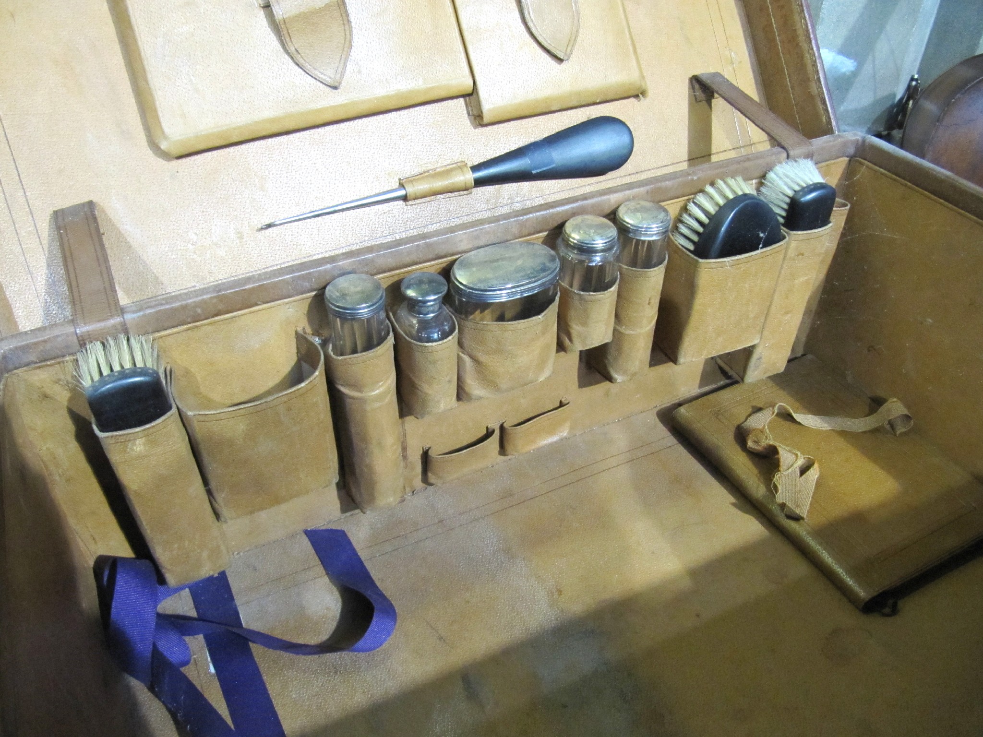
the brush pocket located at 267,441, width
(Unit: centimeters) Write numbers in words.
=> eleven centimetres
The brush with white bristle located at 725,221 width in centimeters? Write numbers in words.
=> eight centimetres
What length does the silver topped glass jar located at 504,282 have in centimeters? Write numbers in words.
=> eight centimetres
